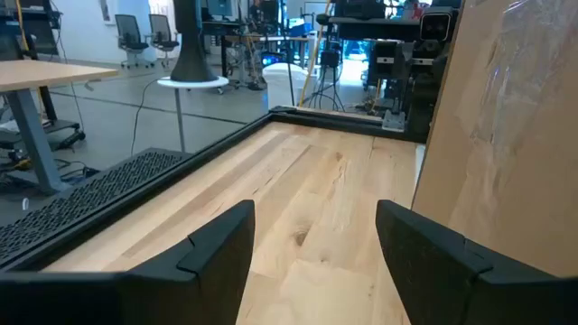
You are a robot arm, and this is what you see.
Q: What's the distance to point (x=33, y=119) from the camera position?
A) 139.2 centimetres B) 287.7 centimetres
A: A
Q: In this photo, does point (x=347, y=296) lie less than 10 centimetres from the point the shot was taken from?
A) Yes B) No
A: B
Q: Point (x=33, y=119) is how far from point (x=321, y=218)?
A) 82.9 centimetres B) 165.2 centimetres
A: B
